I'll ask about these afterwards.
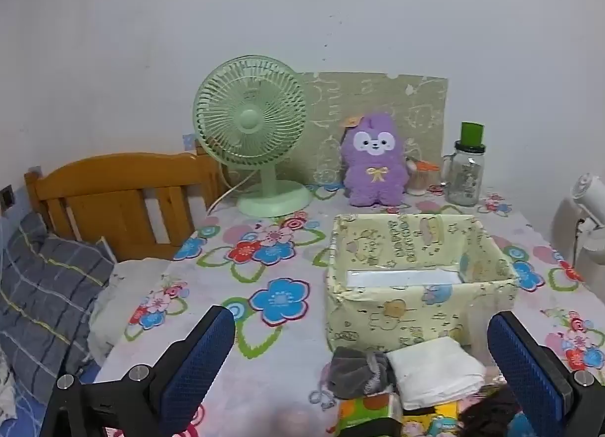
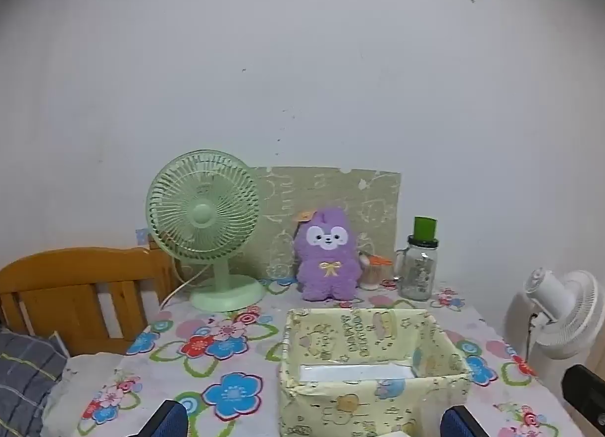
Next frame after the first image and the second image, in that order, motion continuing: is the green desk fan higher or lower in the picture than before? lower
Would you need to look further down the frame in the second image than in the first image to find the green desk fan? yes
